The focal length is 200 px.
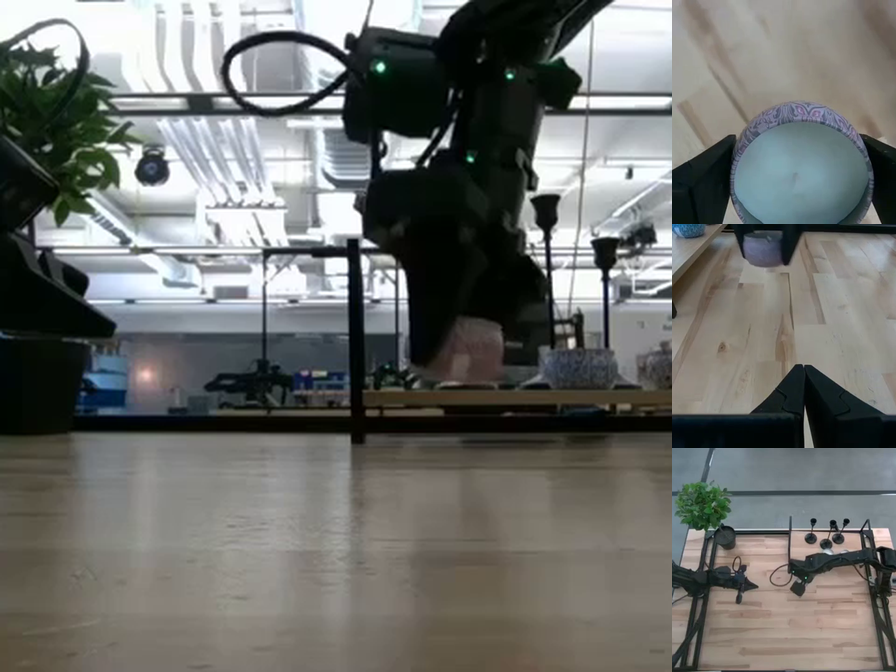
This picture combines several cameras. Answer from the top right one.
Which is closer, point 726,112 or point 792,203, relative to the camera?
point 792,203

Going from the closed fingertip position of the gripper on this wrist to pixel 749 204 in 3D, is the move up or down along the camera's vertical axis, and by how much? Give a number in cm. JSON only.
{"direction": "down", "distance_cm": 2.2}

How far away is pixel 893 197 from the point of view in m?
0.075

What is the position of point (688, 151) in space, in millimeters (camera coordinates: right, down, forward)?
(-84, 35, 175)

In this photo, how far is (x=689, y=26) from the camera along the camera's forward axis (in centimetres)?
15.9

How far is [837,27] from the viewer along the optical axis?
0.487 feet

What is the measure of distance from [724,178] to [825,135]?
46 millimetres

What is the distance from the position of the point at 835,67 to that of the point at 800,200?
0.332ft

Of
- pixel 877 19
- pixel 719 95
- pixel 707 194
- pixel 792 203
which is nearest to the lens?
pixel 707 194

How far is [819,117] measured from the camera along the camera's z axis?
77 mm

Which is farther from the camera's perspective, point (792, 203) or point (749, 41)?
point (749, 41)

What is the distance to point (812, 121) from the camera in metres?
0.076

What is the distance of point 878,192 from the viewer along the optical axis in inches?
3.34

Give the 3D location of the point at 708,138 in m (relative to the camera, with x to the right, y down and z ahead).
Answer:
(-0.065, 0.023, 0.172)

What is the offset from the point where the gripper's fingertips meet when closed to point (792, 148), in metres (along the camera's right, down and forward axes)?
(-0.006, -0.003, -0.026)

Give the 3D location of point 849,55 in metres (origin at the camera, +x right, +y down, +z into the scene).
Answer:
(0.049, -0.042, 0.151)

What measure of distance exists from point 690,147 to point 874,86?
0.522 feet

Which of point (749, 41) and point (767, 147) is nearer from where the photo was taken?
point (767, 147)

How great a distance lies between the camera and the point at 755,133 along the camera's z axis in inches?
3.04

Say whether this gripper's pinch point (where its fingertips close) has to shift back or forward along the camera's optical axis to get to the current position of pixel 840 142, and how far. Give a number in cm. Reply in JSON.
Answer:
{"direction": "back", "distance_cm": 2.7}

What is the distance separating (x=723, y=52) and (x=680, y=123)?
0.073m

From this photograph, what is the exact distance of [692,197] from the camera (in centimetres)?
5.9

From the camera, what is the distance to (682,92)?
0.168m

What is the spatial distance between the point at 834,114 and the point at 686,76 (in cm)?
13.5

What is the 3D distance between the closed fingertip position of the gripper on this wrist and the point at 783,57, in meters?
0.076

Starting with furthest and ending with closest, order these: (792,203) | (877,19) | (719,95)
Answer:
(719,95)
(877,19)
(792,203)

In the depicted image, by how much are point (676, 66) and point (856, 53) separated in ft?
0.473
